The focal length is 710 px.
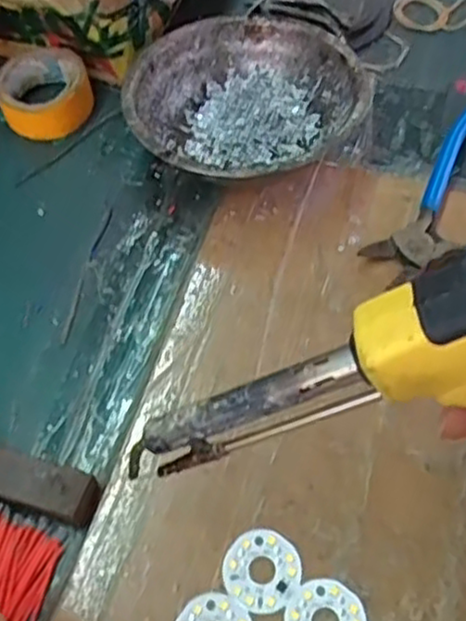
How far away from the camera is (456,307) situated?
0.666 feet

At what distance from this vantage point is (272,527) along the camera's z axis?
30.0cm

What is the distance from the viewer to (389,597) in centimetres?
28.5

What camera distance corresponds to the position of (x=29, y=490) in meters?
0.302

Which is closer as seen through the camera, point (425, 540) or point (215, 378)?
point (425, 540)

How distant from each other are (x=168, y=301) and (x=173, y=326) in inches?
0.64

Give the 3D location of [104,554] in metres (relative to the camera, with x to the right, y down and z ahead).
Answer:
(-0.053, 0.101, 0.300)

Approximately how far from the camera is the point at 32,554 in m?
0.298

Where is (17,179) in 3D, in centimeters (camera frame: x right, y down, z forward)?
(-12.4, -7.5, 40.7)

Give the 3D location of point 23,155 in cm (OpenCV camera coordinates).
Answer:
(-12.3, -9.1, 41.7)

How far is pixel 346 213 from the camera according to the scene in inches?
15.02

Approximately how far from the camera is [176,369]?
34.1 centimetres

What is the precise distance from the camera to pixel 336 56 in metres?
0.395

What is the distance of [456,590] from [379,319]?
0.135 m

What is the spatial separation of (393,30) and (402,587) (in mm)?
336

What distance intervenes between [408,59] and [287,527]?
29.4 cm

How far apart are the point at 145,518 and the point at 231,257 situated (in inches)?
5.32

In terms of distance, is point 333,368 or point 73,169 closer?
point 333,368

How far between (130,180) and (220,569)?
217 mm

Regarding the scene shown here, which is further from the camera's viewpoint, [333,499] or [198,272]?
[198,272]

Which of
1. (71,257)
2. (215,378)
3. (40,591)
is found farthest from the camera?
(71,257)

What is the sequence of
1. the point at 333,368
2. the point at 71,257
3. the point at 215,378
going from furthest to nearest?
the point at 71,257, the point at 215,378, the point at 333,368

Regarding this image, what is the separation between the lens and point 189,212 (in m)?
0.390
